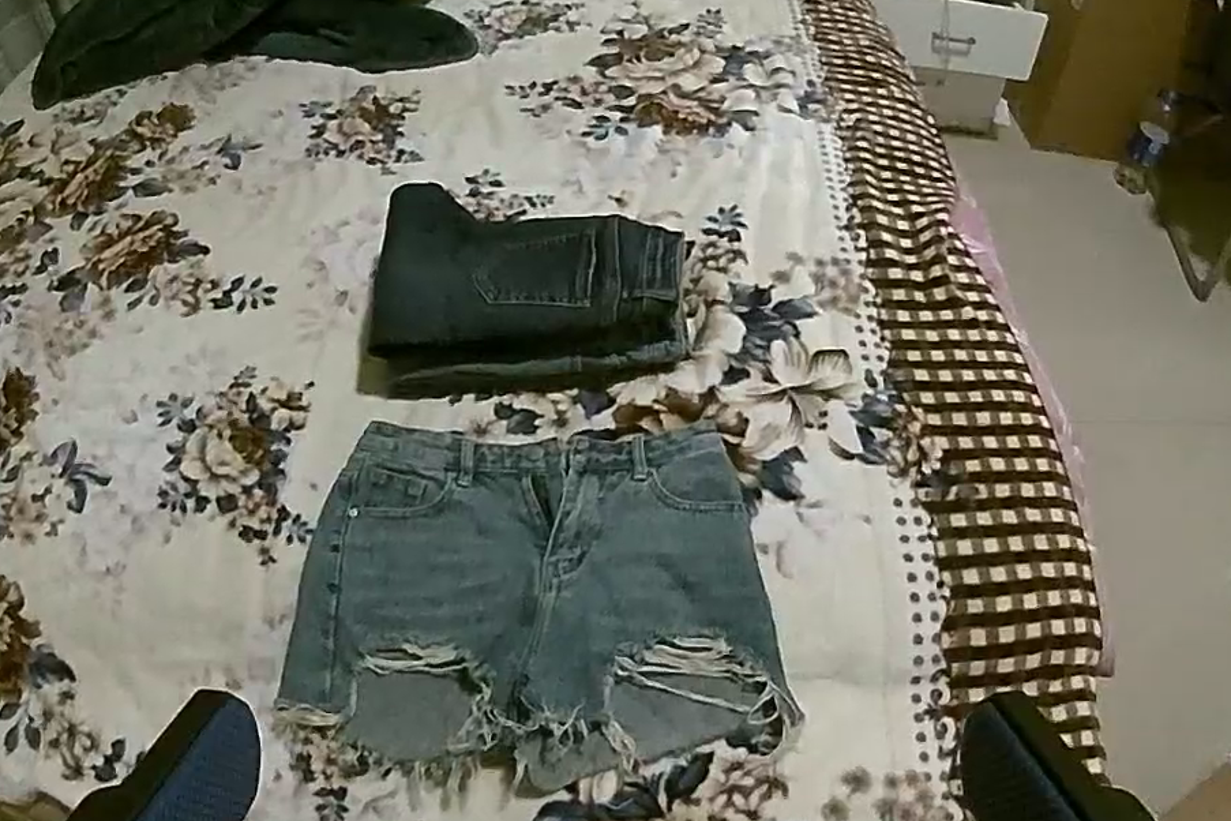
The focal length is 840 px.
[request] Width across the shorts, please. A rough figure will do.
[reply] 0.5 metres
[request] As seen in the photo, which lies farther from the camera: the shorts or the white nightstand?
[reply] the white nightstand
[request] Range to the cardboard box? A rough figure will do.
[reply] 1.6 metres
